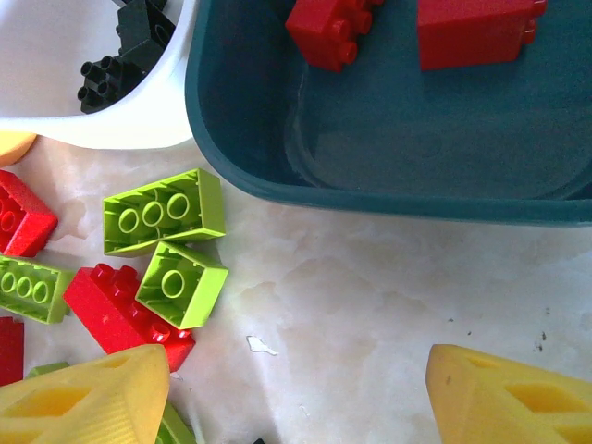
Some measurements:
- How far forward must the end effector still travel before its fingertips draw level with the white bin at (48, 36)?
- Estimated 198 millimetres.
- Is the shiny lime brick at (178, 208) less than 200 millimetres from the gripper's fingertips?
- Yes.
- To center the white bin at (48, 36) on the gripper's axis, what sideways and vertical motion is required?
- That's 161 millimetres left and 82 millimetres up.
- Please check if the fingers are aligned to the dark teal bin at (487, 143) within 41 millimetres.
- No.
- Give the along-axis distance from the fingertip plane to the dark teal bin at (487, 143).
- Something like 80 millimetres.
